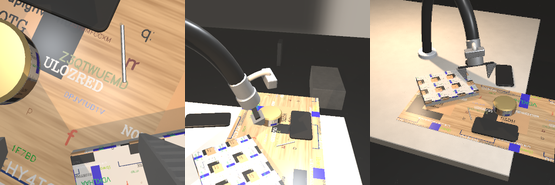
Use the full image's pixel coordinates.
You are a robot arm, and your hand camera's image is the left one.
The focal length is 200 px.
Q1. How big is the depth gap between point (80, 37) and point (85, 164) in cm? Roughly is fine. Digits only.
A1. 3

Q2. How far does the camera sit from point (156, 134) in cm? Roughly is fine. Digits only.
A2. 20

Q3. Is point (13, 49) more distant from the camera than 11 centimetres? True or false?
A3. true

Q4. Taking depth into account, what's the distance between point (32, 87) and point (13, 49) in cm? Roughly is fine. Digits only.
A4. 4

Q5. distance from camera to point (18, 167) in cm? Roughly is fine. Digits only.
A5. 21

